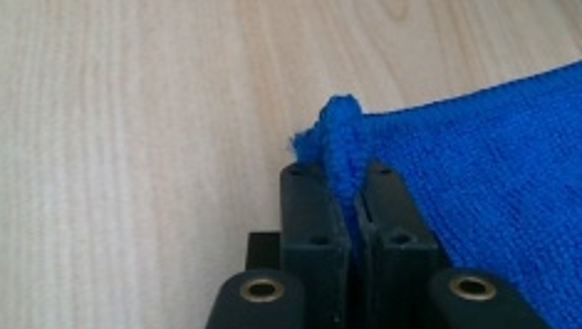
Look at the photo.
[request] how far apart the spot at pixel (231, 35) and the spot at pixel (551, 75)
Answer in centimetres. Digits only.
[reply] 8.1
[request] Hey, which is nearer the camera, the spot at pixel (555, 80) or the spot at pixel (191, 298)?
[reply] spot at pixel (191, 298)
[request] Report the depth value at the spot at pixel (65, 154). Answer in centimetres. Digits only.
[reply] 11.7
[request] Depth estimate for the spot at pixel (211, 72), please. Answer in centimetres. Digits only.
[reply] 13.1
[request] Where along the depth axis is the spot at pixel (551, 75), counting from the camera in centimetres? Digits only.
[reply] 13.4
